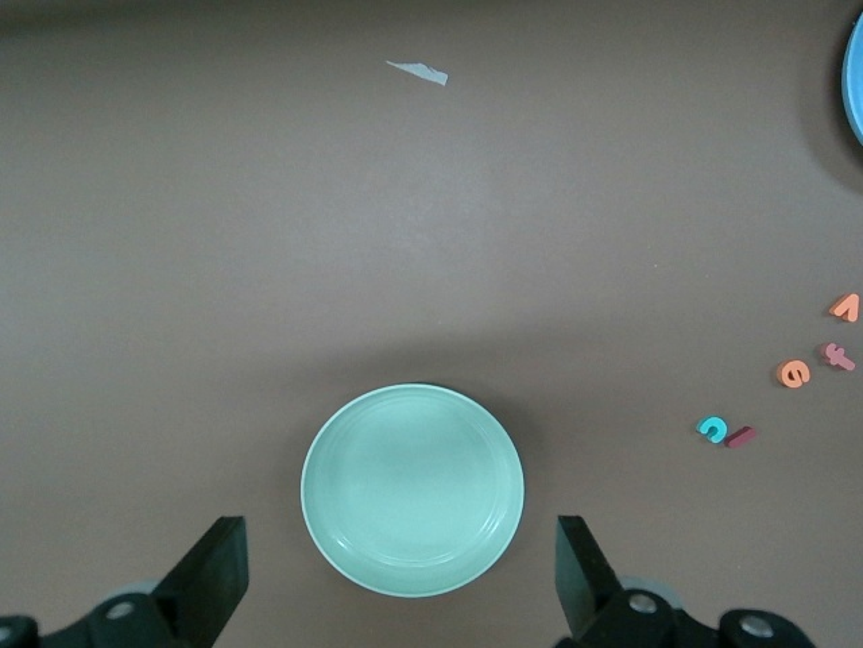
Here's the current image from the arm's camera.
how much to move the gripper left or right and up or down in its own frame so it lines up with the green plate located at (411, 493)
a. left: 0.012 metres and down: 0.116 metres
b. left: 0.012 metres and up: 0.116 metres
a
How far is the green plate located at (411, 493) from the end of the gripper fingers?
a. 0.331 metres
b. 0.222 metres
a
